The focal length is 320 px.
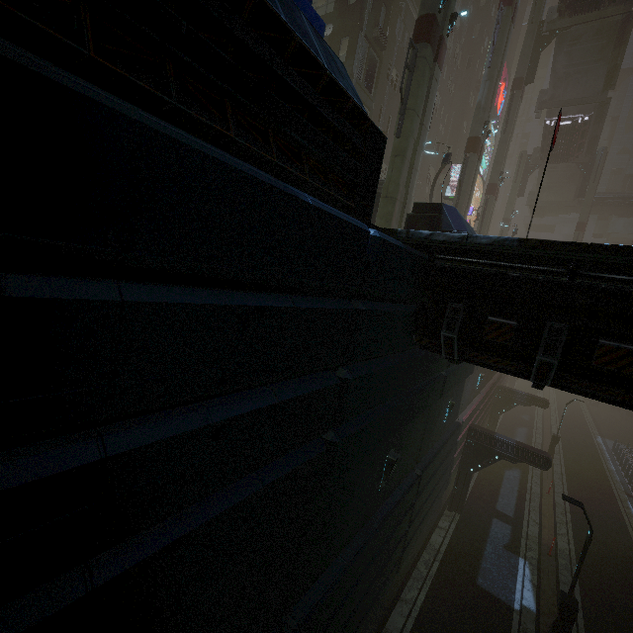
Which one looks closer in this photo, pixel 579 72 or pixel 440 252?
pixel 440 252

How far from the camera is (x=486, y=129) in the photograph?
21.4 m

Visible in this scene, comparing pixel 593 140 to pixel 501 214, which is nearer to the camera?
pixel 593 140

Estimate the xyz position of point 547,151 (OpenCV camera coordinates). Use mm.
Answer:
(25516, -18195, 34969)

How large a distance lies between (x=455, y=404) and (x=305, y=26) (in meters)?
11.8

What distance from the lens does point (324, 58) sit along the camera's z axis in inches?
136

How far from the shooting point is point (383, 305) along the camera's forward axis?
4.71 meters

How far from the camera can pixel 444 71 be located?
30766 millimetres

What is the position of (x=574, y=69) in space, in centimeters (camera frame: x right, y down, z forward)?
(2366, -2266, 2906)

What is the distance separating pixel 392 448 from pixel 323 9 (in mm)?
24107

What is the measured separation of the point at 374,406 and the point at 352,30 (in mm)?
21149

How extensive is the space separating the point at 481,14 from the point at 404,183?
111 ft

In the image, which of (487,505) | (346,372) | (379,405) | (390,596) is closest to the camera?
(346,372)

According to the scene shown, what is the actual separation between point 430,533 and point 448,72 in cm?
3916

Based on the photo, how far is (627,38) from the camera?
85.6 ft

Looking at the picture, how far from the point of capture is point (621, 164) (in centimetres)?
4769

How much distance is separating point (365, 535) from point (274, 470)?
482 cm

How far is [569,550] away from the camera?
52.2 feet

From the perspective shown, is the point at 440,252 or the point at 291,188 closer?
the point at 291,188

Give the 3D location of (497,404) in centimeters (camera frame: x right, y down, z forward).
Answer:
(1503, 729, 2636)

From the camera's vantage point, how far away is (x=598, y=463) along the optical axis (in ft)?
87.5

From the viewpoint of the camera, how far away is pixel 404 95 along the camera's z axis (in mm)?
13062

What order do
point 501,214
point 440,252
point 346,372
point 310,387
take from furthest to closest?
point 501,214, point 440,252, point 346,372, point 310,387
